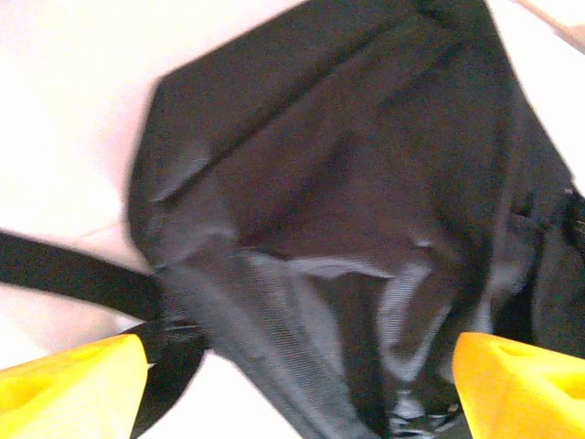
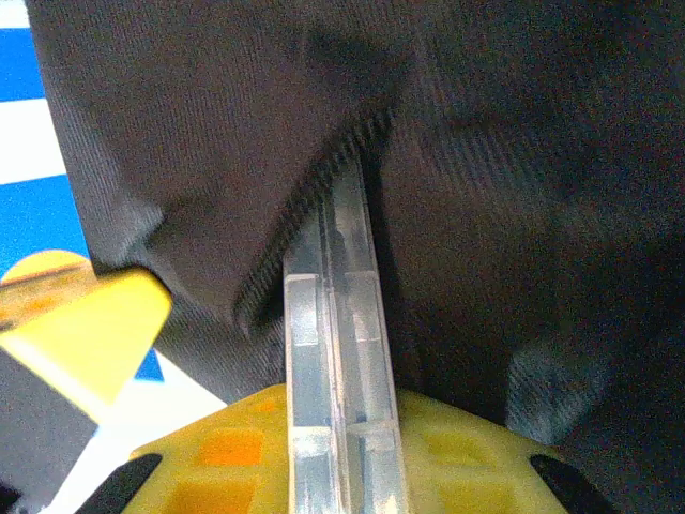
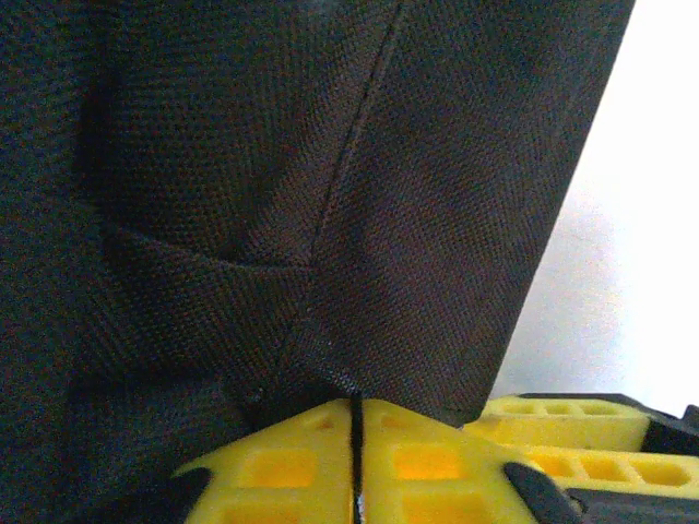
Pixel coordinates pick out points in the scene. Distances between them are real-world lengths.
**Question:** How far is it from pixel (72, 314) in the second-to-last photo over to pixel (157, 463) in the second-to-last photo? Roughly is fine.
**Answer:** Roughly 68 mm.

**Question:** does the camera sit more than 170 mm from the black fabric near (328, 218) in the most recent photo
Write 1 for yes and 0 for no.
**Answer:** 0

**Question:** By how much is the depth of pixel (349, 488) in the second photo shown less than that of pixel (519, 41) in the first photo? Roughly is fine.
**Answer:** 371 mm.

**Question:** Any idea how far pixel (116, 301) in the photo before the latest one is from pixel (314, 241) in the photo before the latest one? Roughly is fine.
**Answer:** Roughly 71 mm.

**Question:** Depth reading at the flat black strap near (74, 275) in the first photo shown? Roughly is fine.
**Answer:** Roughly 191 mm.

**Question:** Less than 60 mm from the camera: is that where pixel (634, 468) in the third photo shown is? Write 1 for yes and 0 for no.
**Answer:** 0

